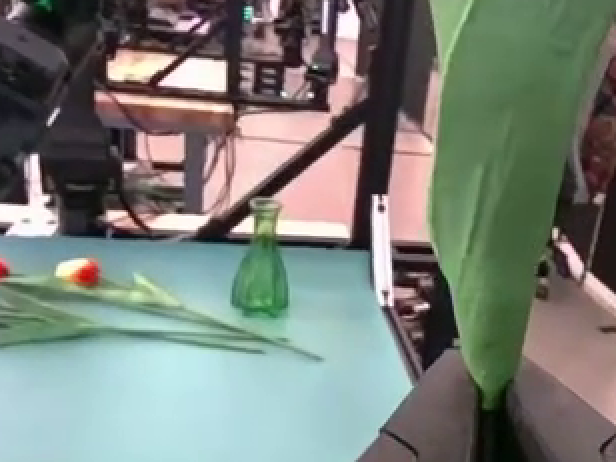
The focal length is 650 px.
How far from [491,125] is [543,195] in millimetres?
12

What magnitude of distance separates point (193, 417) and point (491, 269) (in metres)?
0.53

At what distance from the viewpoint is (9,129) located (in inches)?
17.88

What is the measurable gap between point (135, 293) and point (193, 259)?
0.317ft

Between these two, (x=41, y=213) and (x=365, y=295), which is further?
(x=41, y=213)

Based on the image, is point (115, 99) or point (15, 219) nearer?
point (15, 219)

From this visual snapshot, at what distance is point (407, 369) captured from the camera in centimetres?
66.3

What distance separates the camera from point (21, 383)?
1.992ft

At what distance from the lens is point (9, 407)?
22.69 inches

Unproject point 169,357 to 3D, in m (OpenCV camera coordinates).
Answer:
(-0.132, 0.124, 0.661)

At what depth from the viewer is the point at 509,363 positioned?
0.298 ft

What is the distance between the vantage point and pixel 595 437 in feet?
0.22

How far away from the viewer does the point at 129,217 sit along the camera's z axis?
89.8 centimetres

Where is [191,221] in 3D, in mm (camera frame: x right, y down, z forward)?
(-163, -13, 987)

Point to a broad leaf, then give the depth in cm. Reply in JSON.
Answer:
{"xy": [523, 87], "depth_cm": 8.2}

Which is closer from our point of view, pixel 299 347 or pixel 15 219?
pixel 299 347

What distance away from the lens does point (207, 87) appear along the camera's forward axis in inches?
79.22

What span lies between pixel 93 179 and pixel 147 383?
31.0 cm
